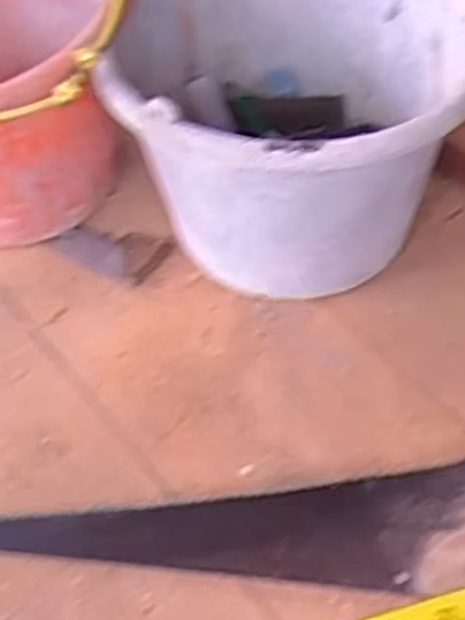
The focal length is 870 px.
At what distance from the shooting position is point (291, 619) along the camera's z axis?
52.8 cm

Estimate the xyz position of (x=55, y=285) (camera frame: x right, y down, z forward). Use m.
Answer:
(-0.143, -0.020, 0.696)

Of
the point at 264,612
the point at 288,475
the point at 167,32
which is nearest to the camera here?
the point at 264,612

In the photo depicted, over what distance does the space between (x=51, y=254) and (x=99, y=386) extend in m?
0.135

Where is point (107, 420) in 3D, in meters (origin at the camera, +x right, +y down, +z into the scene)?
(-0.091, 0.080, 0.626)

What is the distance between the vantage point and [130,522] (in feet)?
1.866

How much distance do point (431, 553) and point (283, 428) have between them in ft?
0.440

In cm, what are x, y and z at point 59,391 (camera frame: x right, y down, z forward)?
(-12.9, 6.0, 63.8)

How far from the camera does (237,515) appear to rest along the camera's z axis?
1.860 ft

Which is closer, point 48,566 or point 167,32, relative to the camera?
point 48,566

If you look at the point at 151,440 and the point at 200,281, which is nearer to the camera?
the point at 151,440

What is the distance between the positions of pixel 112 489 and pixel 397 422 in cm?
20.5

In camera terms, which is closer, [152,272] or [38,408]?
[38,408]

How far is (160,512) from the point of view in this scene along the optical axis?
0.571 metres

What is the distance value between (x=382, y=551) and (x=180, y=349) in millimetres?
218

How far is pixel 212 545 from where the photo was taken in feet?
1.813

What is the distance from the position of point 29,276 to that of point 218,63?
23.5cm

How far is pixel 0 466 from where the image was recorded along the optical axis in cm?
60.6

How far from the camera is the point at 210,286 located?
69.9cm

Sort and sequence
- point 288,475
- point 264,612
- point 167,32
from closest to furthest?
point 264,612 → point 288,475 → point 167,32

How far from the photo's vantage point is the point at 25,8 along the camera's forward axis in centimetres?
74.7

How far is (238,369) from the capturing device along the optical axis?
0.656 m

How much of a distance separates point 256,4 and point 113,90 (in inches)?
8.17
